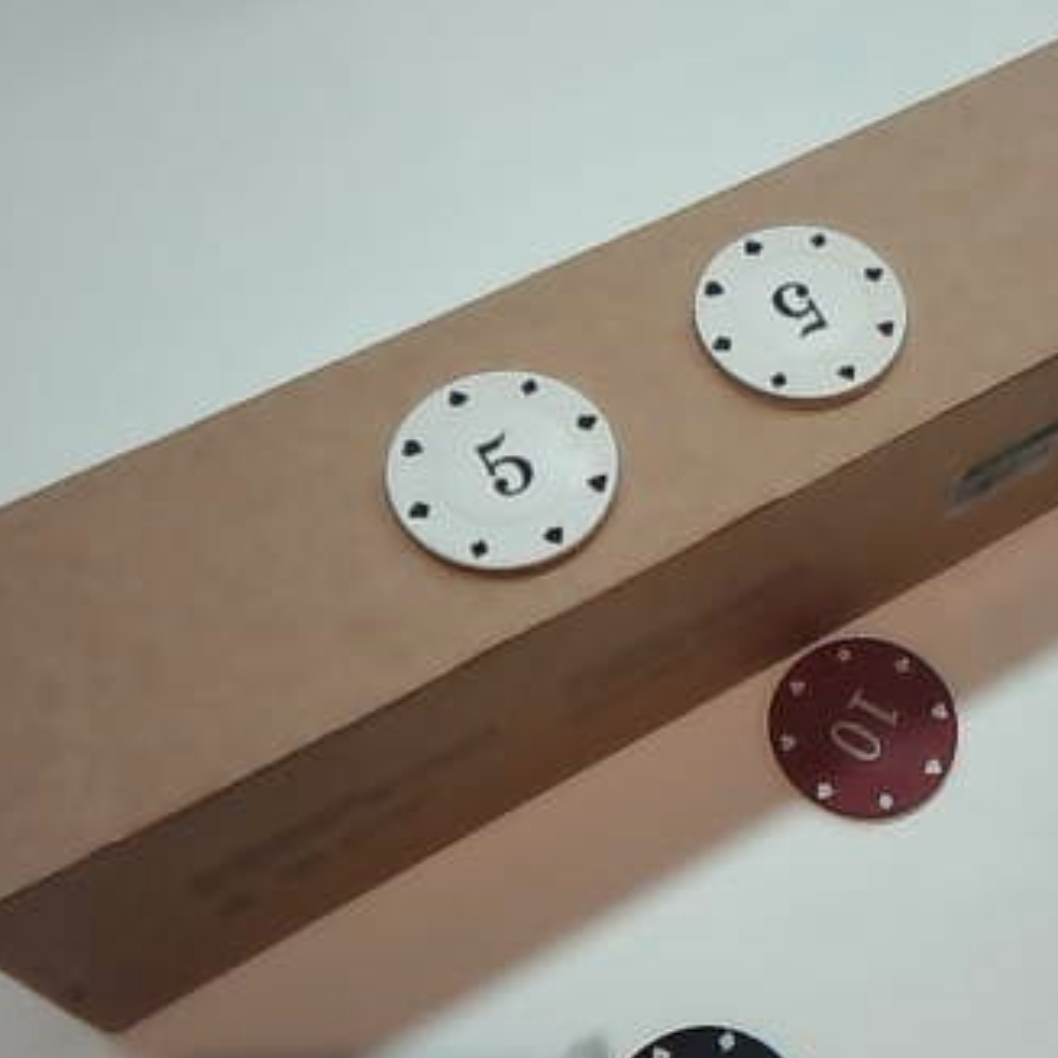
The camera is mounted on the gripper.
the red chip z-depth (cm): 30.0
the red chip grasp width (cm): 3.8
